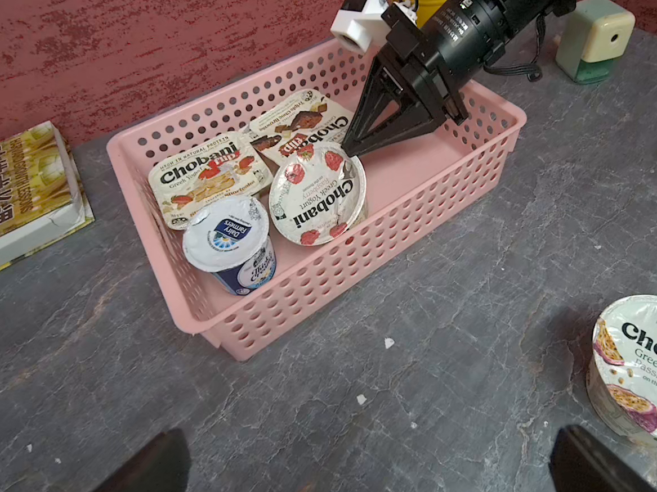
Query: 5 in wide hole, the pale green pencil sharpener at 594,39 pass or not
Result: yes
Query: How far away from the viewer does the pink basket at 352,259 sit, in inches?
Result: ~12.7 in
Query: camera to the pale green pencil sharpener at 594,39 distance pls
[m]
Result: ~0.469 m
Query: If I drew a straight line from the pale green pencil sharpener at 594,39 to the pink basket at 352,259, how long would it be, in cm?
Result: ~40.8 cm
